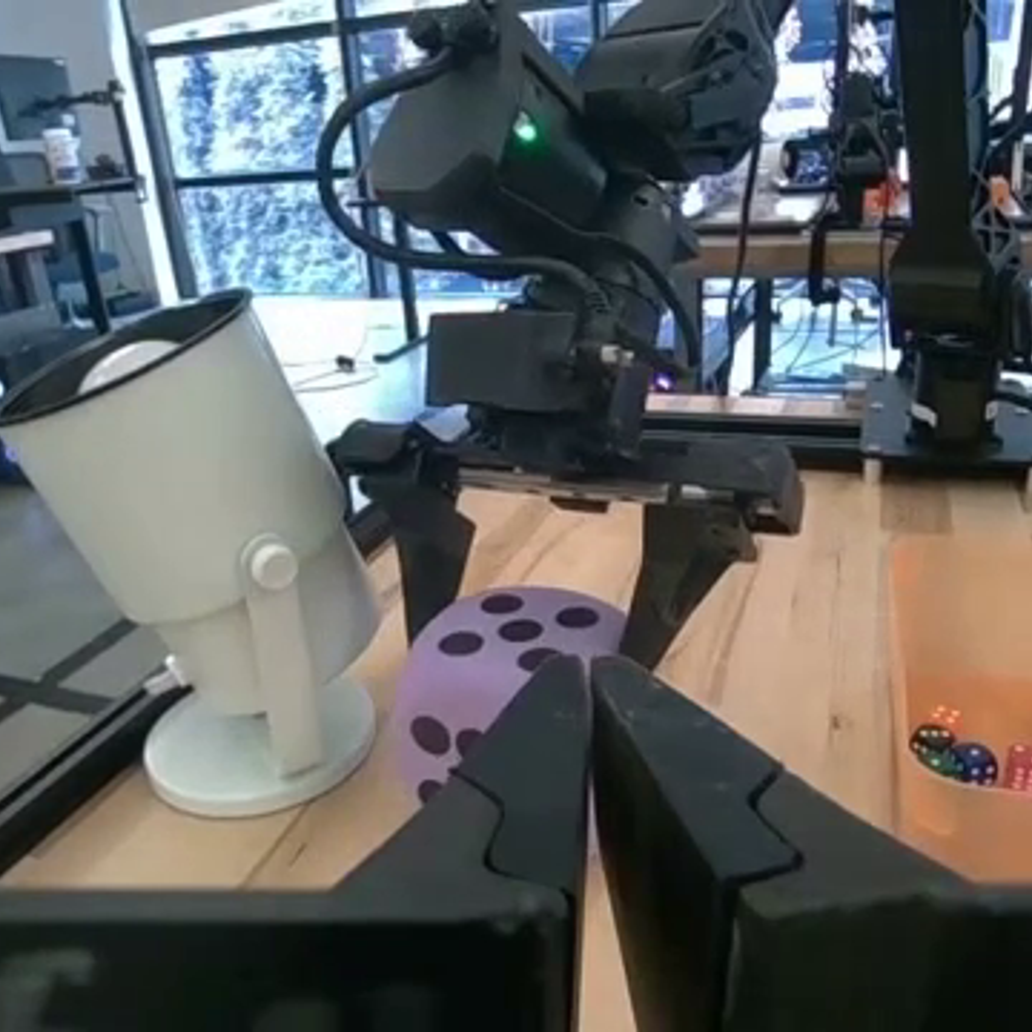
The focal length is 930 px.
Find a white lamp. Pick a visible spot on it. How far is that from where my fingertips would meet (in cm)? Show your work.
Where the fingertips would meet: pixel (596, 688), depth ≈ 11.0 cm
White lamp: pixel (156, 431), depth ≈ 32.2 cm
Forward = object depth − fingertip depth = 32.2 − 11.0 = 21.2 cm
Right of the fingertips ≈ -13.3 cm
Down from the fingertips ≈ -5.2 cm
Total distance = √(forward² + right² + down²) = √(21.2² + (-13.3)² + (-5.2)²) = 25.6 cm
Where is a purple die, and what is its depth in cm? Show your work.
Location: (483, 646)
Edge pixels: (396, 736), (576, 595)
Size in pixels = √((576 − 396)² + (736 − 595)²) = 229 px
True size ≈ 8.6 cm
Depth = focal length × true size / size in pixels = 930 × 8.6 / 229 = 34.9 cm
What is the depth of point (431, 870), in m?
0.060
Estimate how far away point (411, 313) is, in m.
4.994
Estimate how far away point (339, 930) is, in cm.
3.5
